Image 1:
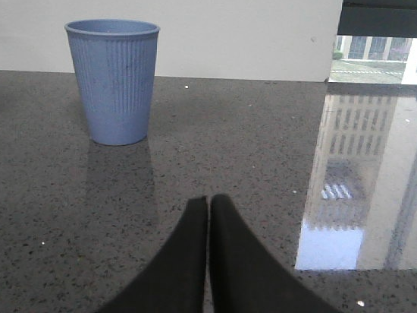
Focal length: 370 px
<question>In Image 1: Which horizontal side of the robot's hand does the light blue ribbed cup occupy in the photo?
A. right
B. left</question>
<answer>B</answer>
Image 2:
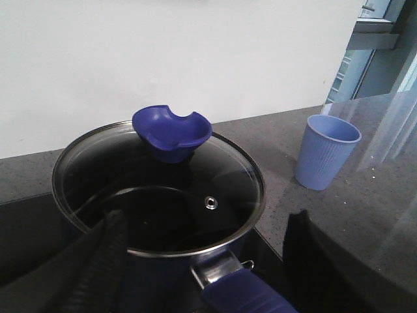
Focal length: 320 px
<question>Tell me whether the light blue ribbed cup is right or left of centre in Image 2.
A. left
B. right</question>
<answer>B</answer>
